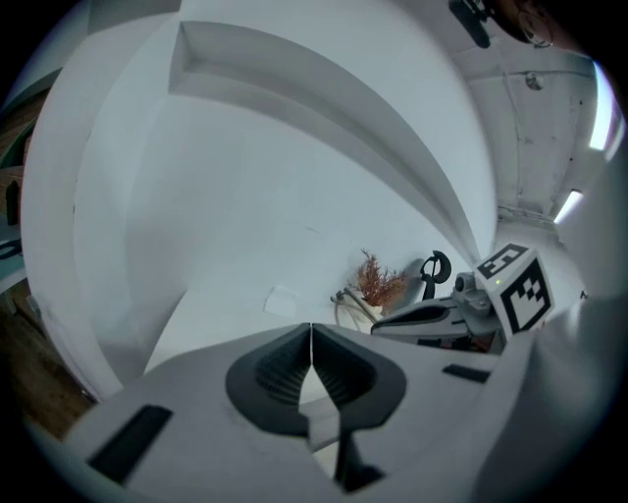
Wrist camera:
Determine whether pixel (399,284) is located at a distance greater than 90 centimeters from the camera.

nope

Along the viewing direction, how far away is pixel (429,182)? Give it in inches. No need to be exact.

25

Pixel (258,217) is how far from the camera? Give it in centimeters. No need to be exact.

41

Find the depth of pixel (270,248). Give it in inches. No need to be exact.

18

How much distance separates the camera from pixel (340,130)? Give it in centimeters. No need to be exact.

43

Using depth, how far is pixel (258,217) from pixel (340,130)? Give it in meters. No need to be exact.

0.41

